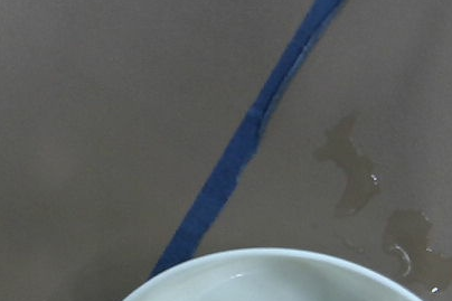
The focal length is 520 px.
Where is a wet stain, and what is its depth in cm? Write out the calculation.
Position in the image: (339, 150)
Opposite edges: (333, 129), (361, 208)
Size in pixels = sqrt((361 - 333)**2 + (208 - 129)**2) = 84 px
True size ~ 2.8 cm
Depth = focal length * true size / size in pixels = 520 * 2.8 / 84 = 17.3 cm
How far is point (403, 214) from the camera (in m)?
0.173
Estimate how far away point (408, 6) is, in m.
0.166
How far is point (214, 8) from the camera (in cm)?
17.6
